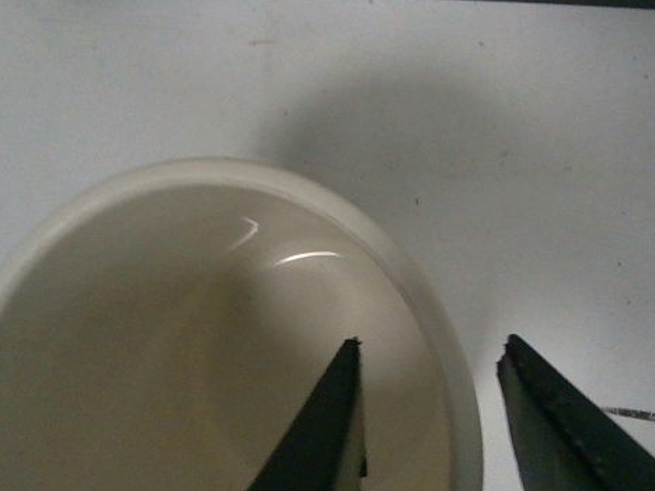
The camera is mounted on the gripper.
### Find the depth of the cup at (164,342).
15.2 centimeters

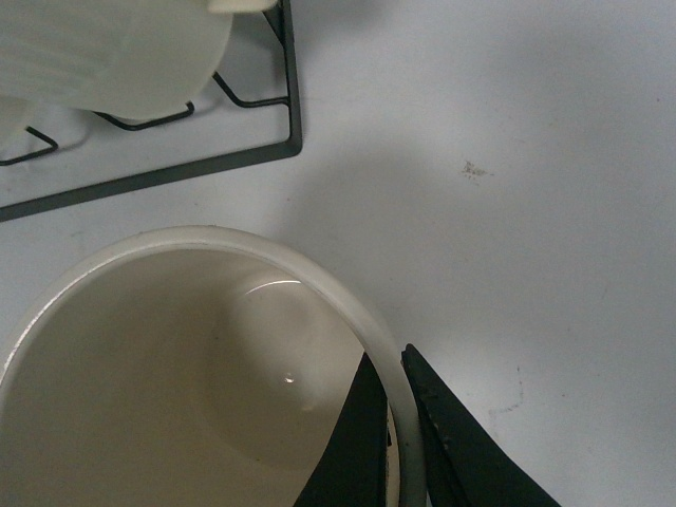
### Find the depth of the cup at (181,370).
14.7 centimeters

